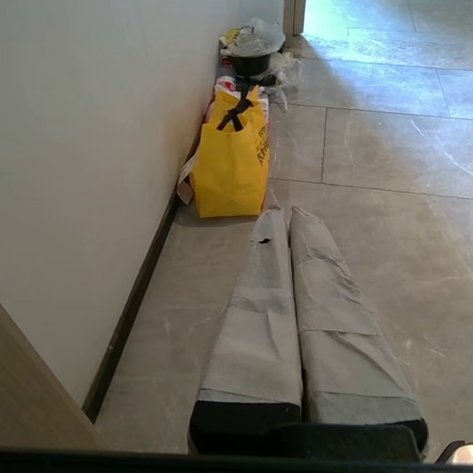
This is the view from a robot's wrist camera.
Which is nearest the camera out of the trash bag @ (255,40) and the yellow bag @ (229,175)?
That's the yellow bag.

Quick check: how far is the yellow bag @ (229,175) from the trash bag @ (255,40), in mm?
Approximately 634mm.

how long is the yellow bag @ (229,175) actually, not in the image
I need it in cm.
Approximately 30.3cm.

